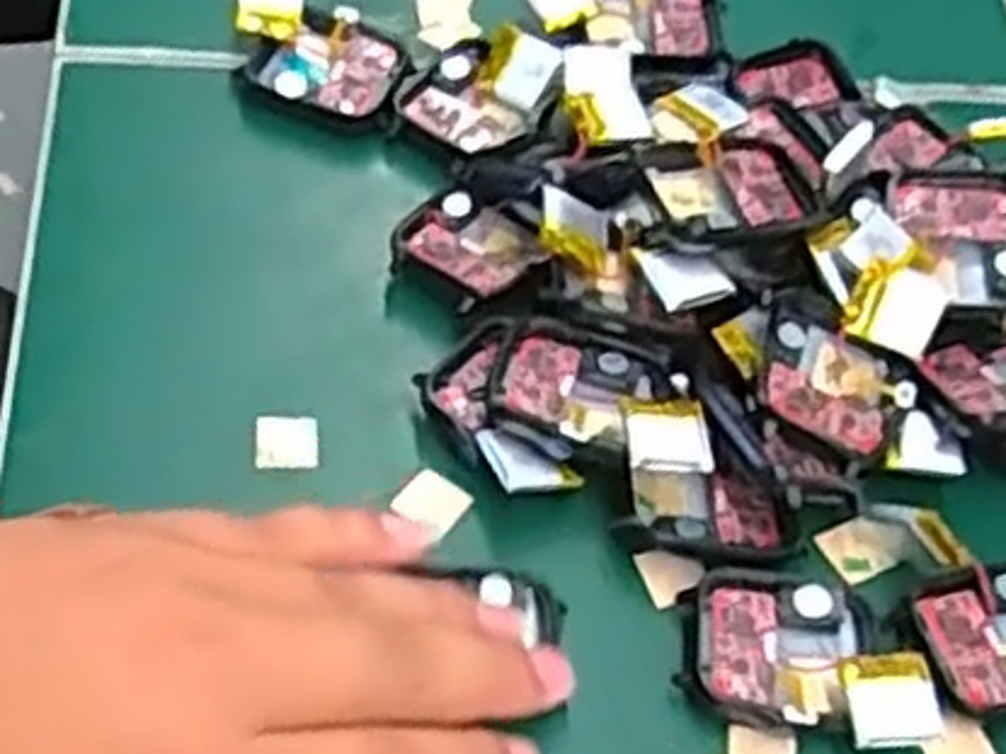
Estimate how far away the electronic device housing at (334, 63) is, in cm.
45.7
